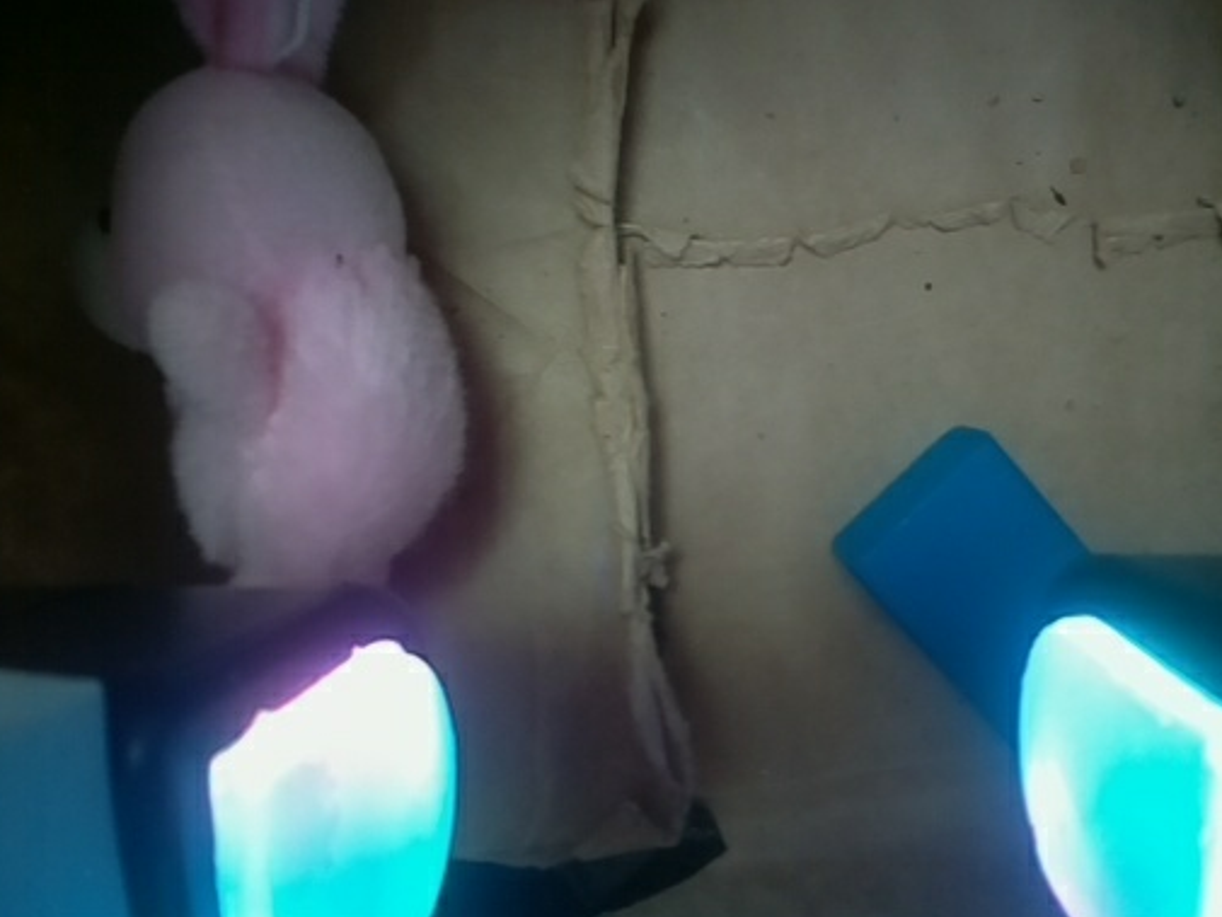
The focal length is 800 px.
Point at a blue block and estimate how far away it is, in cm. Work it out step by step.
Pixel: (957, 535)
Edges: (918, 645), (1057, 514)
Size in pixels = √((1057 − 918)² + (645 − 514)²) = 191 px
Physical size ≈ 2.9 cm
Depth = focal length × physical size / size in pixels = 800 × 2.9 / 191 = 12.1 cm
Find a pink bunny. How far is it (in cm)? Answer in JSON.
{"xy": [281, 344], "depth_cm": 8.8}
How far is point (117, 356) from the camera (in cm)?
11.9
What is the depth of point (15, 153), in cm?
11.5
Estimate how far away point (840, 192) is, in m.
0.127
